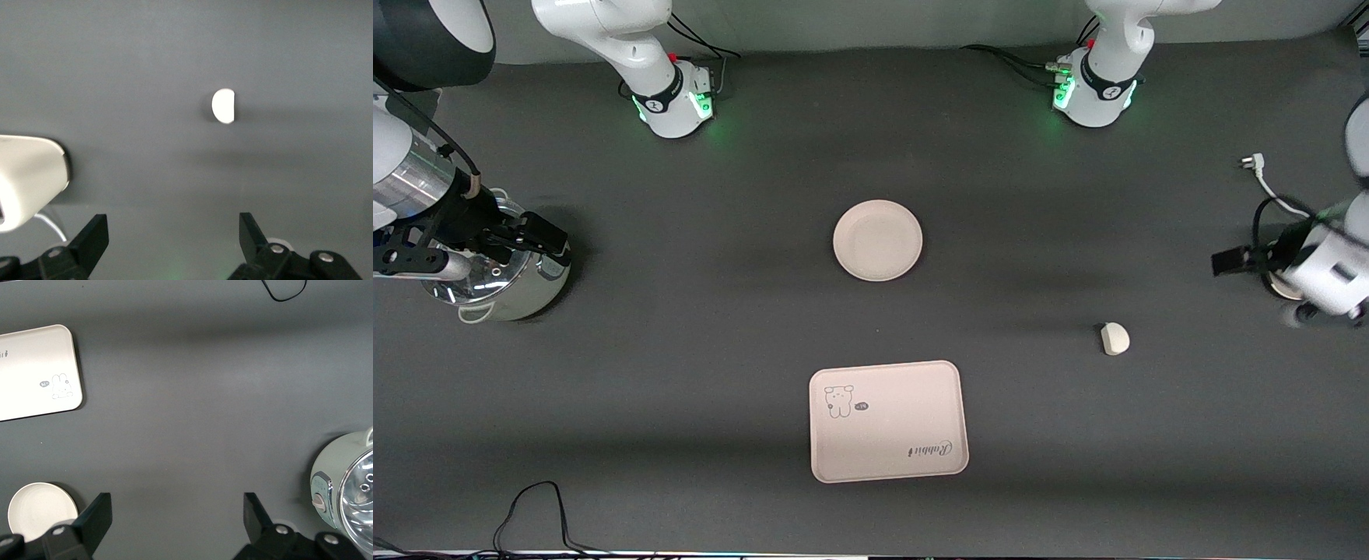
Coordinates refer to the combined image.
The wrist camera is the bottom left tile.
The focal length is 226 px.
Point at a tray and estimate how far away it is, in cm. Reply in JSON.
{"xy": [34, 372], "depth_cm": 60.0}
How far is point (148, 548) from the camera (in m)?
0.618
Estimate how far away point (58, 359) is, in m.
0.592
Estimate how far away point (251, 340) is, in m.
0.555
